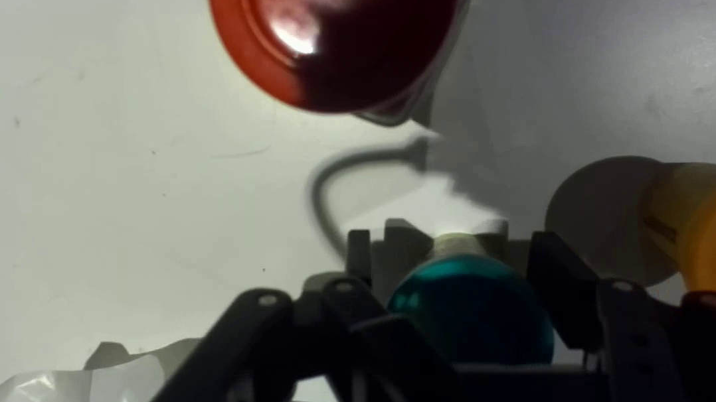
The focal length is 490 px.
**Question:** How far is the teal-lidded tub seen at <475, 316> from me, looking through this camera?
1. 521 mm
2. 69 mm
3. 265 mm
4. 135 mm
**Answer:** 4. 135 mm

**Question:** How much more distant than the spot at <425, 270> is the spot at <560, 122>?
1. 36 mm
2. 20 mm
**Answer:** 1. 36 mm

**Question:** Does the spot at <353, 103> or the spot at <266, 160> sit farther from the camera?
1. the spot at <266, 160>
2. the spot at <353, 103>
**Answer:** 1. the spot at <266, 160>

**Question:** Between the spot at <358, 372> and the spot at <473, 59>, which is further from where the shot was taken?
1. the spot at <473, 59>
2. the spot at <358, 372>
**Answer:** 1. the spot at <473, 59>

